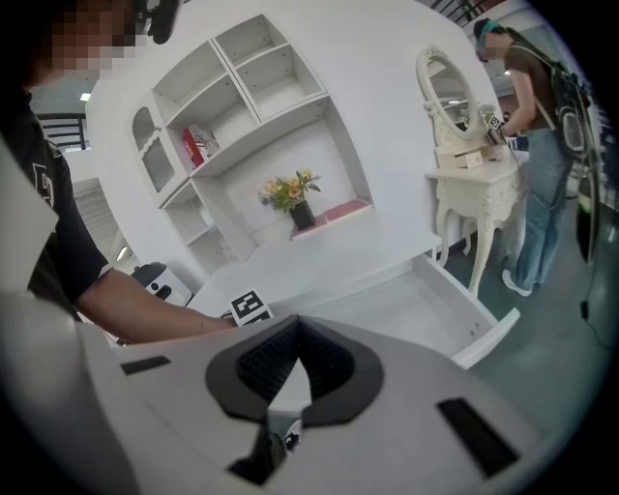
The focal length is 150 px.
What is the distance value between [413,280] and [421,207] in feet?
2.521

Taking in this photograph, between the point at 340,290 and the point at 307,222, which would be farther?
the point at 307,222

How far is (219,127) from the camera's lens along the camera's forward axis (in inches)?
24.87

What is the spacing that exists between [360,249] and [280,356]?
375mm

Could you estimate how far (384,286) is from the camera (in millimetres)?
398

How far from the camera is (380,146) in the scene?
686mm

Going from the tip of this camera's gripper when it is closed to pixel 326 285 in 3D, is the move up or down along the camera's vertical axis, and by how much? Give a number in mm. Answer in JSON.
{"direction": "down", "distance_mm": 42}

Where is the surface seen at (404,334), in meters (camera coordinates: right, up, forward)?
(0.221, -0.193, 0.260)

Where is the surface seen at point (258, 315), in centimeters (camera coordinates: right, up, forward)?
(-8.2, -12.2, 24.1)

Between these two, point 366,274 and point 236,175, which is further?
point 236,175

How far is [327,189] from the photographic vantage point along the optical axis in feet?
2.623

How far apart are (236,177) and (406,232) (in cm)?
88.2

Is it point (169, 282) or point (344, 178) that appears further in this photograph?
point (169, 282)

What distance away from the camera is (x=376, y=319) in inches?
12.82

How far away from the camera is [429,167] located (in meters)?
0.712

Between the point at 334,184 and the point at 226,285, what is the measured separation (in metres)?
0.763

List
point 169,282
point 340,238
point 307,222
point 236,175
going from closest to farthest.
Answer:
point 340,238
point 307,222
point 236,175
point 169,282

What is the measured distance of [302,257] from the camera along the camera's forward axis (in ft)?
1.729

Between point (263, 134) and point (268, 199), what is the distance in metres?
0.328

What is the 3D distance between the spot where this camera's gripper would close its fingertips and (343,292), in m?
0.354

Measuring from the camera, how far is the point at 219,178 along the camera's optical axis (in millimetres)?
767

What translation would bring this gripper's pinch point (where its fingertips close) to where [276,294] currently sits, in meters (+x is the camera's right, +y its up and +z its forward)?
(-0.077, -0.085, 0.305)

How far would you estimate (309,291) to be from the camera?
1.180 ft

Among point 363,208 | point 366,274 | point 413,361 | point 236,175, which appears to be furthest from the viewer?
point 236,175

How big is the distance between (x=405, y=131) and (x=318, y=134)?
532 mm

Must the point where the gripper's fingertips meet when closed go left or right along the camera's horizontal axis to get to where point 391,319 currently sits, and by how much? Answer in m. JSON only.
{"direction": "right", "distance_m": 0.217}

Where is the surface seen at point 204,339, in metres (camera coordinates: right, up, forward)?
(-0.056, -0.052, 0.064)
